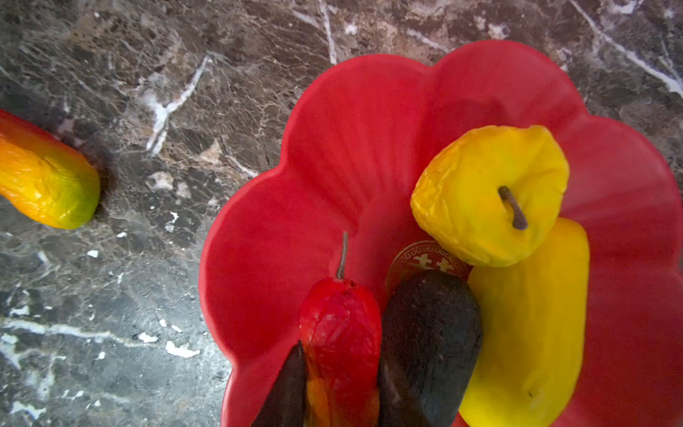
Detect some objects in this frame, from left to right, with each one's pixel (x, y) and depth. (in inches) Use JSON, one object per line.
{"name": "red bowl", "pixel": [356, 144], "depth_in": 5.6}
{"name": "dark avocado", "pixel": [432, 327], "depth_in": 4.6}
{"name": "yellow mango", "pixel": [456, 200], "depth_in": 4.3}
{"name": "yellow mango", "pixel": [526, 372], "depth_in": 4.6}

